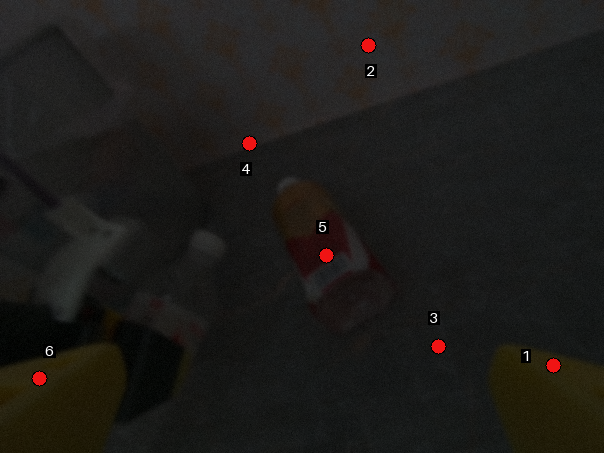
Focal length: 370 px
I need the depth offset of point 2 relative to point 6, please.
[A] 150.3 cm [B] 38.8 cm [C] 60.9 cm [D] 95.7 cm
[B] 38.8 cm

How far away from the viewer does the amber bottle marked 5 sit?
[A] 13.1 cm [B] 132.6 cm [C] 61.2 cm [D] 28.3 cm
[D] 28.3 cm

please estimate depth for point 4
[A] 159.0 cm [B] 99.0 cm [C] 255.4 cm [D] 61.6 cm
[D] 61.6 cm

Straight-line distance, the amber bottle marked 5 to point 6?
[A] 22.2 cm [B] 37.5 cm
[A] 22.2 cm

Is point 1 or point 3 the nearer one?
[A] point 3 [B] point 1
[B] point 1

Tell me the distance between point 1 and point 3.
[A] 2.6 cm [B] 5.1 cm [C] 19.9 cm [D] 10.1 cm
[C] 19.9 cm

